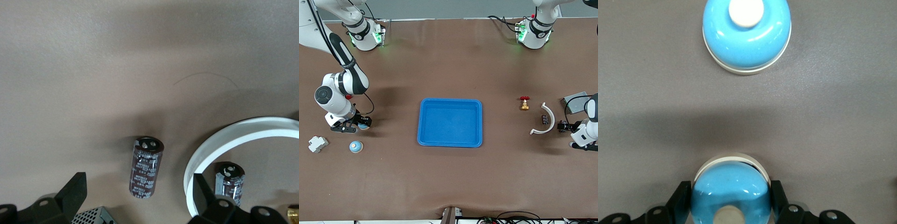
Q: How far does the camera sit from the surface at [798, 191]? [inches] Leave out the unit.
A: 6.3
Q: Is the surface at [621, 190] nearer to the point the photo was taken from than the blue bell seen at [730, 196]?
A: no
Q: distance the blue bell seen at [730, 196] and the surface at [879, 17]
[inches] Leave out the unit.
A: 6.6
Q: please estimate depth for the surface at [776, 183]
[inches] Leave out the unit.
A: 5.8
